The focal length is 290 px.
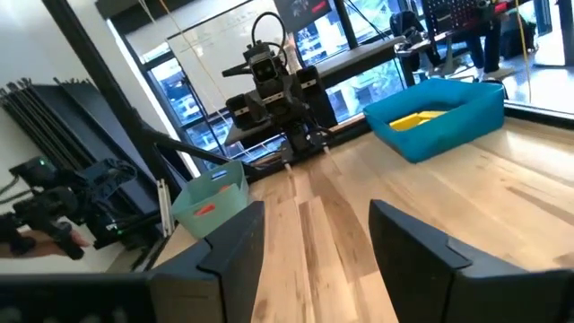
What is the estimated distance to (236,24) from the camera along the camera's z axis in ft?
9.90

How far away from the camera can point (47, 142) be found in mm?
2433

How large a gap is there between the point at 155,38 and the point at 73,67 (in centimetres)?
87.8

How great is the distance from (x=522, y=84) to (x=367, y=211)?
10.583 ft

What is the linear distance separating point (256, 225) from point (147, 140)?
72.8cm

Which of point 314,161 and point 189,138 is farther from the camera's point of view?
point 189,138

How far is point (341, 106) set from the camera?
3108 millimetres

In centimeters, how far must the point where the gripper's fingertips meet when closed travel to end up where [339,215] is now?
36.5

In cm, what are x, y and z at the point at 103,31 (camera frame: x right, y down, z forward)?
(-202.1, -139.2, 307.9)

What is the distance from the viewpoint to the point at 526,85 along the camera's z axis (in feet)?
8.87

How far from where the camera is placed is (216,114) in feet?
11.01

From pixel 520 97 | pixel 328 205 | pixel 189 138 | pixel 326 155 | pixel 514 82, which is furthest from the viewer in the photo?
pixel 189 138

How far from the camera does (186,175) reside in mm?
806

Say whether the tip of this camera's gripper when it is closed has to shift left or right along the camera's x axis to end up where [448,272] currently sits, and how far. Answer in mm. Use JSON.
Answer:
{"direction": "right", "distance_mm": 22}

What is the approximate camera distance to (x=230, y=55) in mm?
3096

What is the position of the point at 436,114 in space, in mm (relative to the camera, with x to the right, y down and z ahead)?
(306, -102, 617)

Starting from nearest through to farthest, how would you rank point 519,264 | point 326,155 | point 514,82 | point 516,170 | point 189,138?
point 519,264 < point 516,170 < point 326,155 < point 514,82 < point 189,138

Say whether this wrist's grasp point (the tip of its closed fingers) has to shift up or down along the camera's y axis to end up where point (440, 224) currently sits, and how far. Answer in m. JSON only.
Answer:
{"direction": "down", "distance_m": 0.058}

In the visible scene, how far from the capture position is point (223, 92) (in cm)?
322.8

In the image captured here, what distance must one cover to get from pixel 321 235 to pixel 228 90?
3.02 meters

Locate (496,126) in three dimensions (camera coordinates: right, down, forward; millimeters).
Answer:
(344, -59, 487)

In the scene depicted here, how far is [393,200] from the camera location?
1.431ft

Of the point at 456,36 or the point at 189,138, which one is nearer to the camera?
the point at 456,36

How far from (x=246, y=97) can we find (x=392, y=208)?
0.50 meters

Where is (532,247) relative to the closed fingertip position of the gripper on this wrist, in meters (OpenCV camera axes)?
(0.218, 0.063, 0.165)

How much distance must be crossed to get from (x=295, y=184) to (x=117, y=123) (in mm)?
2985

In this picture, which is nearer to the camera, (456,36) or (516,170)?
(516,170)
